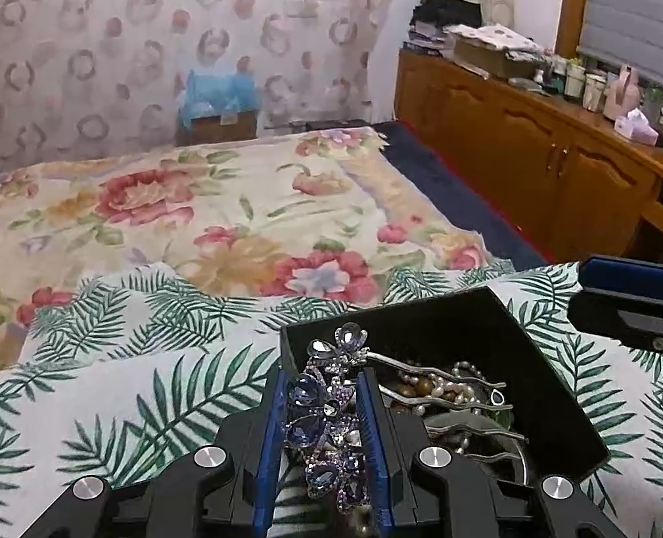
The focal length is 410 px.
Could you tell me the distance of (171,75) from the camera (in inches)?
64.76

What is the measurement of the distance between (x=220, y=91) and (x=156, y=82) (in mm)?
315

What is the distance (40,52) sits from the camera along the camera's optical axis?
50.06 inches

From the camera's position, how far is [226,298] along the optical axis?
2.237 ft

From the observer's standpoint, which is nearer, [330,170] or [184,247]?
[184,247]

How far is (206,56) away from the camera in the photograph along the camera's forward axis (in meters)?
1.667

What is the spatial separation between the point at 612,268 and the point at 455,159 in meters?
1.811

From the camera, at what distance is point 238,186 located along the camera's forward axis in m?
1.030

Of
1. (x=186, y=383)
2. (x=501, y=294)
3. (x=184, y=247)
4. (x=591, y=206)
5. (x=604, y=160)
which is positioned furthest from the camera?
(x=591, y=206)

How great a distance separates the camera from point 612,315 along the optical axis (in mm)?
122

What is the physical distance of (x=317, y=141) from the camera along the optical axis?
50.23 inches

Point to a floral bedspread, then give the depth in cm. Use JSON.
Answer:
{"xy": [219, 214], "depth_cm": 91.1}

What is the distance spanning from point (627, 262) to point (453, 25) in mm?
2031

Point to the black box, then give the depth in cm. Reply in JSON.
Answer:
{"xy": [523, 374], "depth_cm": 20.4}

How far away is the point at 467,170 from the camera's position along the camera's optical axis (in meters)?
1.750

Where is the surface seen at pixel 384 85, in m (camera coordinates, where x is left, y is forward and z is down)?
(-0.297, 2.090, -1.028)

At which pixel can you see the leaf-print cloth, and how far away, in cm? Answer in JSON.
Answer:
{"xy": [74, 424], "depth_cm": 19.3}

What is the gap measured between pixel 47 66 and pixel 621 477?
214.3 centimetres

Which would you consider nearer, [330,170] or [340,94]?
[330,170]

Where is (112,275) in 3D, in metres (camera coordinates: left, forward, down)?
(0.343, 0.570, 0.008)
